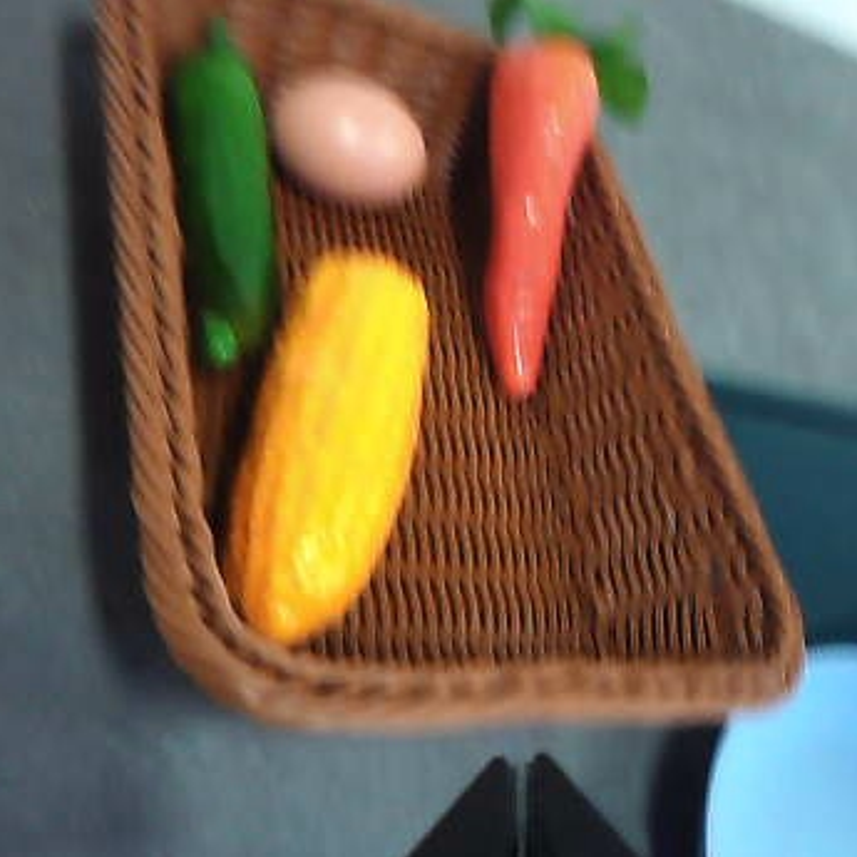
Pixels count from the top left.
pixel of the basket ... x=580, y=592
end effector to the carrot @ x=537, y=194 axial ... 14 in
